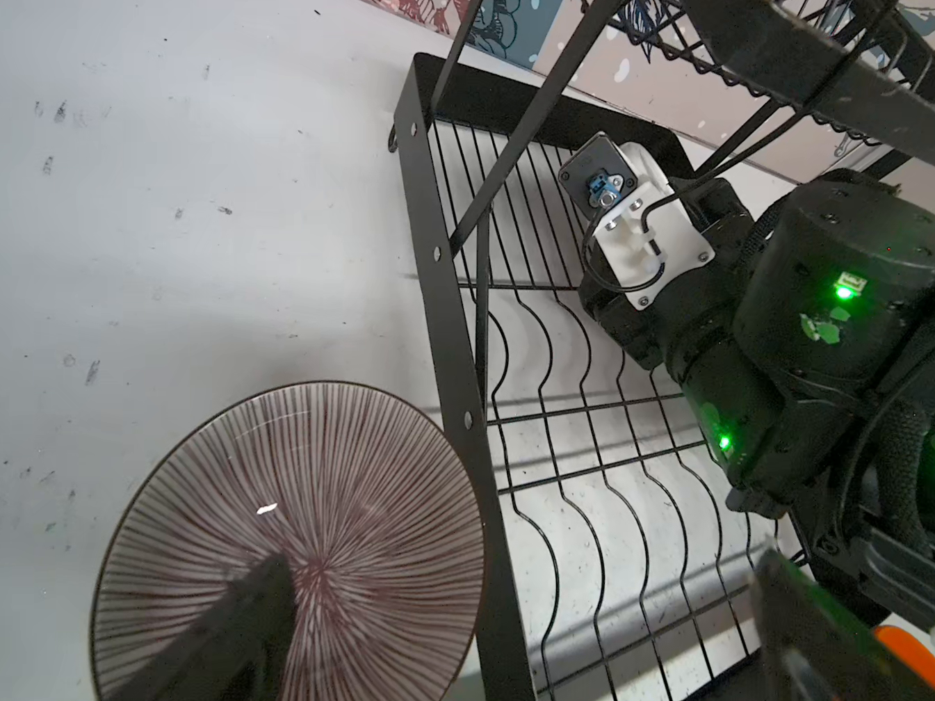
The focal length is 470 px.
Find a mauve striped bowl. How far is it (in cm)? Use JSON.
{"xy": [322, 475], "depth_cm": 19.7}
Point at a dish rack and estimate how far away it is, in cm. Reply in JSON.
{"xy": [618, 640], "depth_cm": 27.3}
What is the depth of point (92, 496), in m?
0.204
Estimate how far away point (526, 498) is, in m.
0.288
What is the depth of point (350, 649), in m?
0.177
